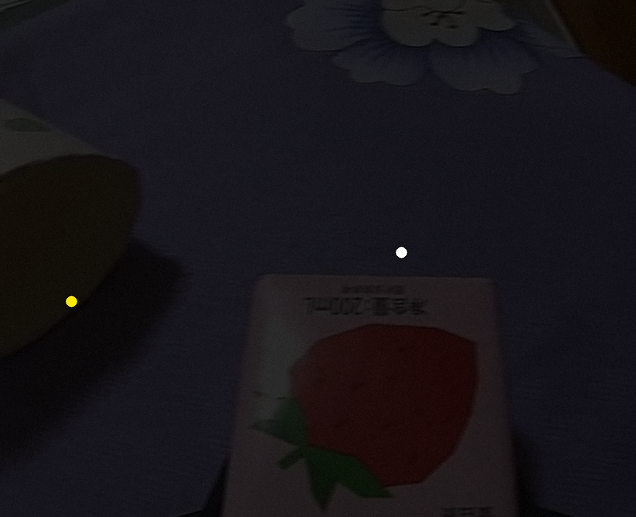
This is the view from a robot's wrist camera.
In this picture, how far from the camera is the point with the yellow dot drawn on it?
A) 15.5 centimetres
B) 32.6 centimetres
A) 15.5 centimetres

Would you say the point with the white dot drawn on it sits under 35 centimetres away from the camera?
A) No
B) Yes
B) Yes

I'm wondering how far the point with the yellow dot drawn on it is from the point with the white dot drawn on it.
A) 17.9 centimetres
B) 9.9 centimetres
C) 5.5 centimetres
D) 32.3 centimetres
B) 9.9 centimetres

